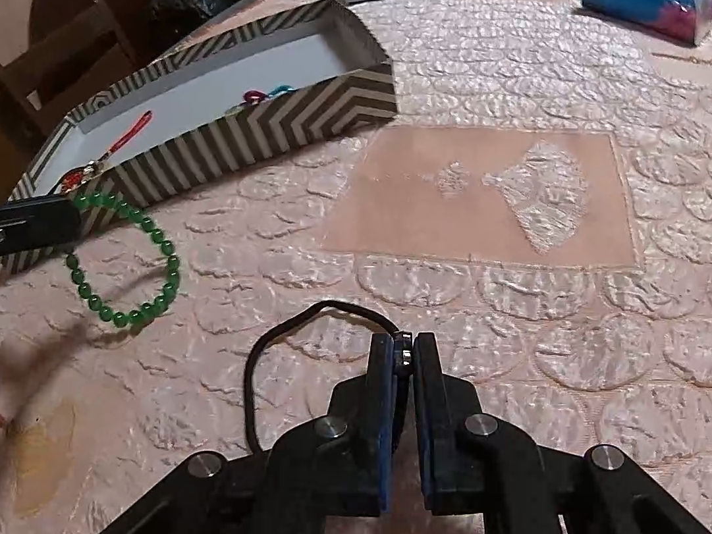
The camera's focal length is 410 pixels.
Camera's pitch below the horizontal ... 49 deg
